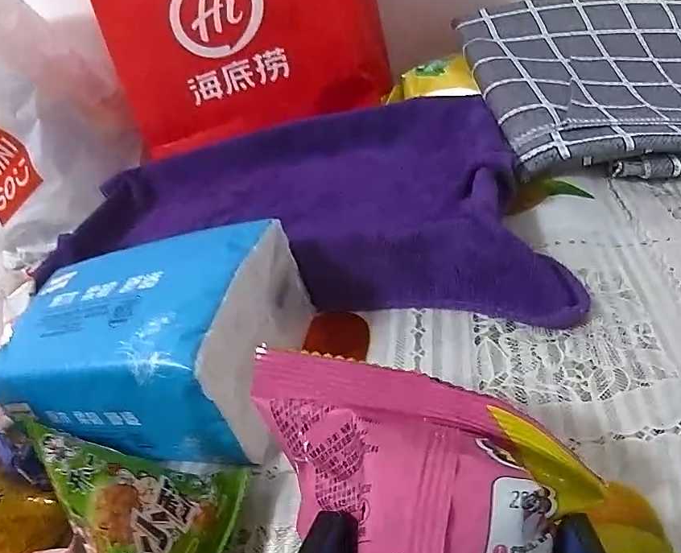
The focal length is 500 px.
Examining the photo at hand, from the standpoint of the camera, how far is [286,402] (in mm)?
128

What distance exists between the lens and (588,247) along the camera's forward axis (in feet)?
0.755

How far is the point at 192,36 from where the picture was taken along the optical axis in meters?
0.384

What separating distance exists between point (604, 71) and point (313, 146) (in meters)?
0.241

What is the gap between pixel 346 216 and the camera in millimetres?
311

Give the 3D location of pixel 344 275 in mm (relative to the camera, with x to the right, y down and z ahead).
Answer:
(2, 0, 230)

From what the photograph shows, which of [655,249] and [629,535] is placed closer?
[629,535]

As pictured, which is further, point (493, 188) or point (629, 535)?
point (493, 188)

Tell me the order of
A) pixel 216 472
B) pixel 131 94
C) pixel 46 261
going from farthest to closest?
pixel 131 94
pixel 46 261
pixel 216 472

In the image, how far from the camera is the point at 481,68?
353 millimetres

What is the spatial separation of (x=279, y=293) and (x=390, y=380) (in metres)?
0.100

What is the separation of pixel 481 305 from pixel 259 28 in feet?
1.006

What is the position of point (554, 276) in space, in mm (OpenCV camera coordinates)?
(90, -2, 197)

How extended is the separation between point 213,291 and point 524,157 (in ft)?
0.673

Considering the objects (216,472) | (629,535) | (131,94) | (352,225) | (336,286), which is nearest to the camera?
(629,535)

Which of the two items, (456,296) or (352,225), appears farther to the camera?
(352,225)

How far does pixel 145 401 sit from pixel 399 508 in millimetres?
118

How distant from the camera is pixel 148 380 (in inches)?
6.39

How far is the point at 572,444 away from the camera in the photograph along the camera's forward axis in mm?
146

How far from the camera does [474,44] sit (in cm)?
37.7

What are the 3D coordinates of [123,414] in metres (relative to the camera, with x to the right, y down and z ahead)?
(-0.089, 0.049, 0.181)

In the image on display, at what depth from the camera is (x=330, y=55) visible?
1.251ft

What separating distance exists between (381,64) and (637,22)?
23.6 cm
